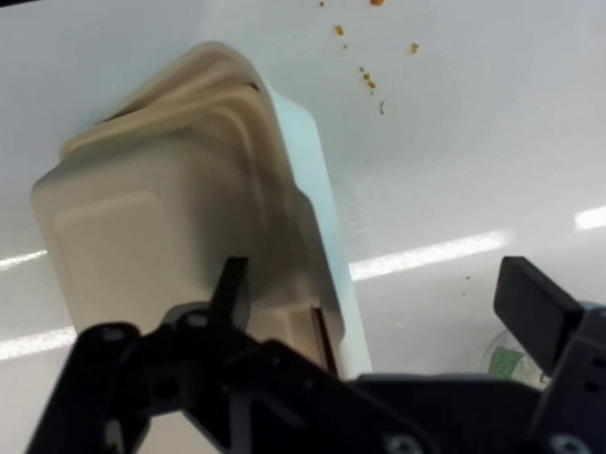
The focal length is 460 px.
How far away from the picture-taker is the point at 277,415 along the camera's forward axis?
84mm

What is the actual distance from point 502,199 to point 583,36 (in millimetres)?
105

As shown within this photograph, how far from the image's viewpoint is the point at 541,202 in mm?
293

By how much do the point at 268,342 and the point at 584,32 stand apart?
0.941 feet

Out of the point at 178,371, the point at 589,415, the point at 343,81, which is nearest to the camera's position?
the point at 589,415

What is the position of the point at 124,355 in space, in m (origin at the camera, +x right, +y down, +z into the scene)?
(-0.039, 0.028, 0.098)

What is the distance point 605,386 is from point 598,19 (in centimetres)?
27.2

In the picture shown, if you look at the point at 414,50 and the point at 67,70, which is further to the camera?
the point at 414,50

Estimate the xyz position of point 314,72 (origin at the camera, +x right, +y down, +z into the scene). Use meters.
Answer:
(0.006, -0.089, 0.267)

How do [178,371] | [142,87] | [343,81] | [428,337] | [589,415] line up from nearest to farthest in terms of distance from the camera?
[589,415]
[178,371]
[142,87]
[343,81]
[428,337]

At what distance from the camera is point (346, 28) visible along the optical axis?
0.265 m

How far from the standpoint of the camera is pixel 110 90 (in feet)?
0.835

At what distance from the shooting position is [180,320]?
0.371ft

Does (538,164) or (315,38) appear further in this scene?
(538,164)

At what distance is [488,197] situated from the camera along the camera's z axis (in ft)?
0.948

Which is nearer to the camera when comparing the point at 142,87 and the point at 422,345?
the point at 142,87

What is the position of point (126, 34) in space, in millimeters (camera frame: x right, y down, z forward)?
(-97, -106, 252)

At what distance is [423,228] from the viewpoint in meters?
0.288

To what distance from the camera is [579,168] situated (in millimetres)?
292

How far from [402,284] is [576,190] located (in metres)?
0.122

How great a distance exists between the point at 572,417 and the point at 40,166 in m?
0.271

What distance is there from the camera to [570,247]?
299mm

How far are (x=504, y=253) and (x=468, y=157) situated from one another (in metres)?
0.065
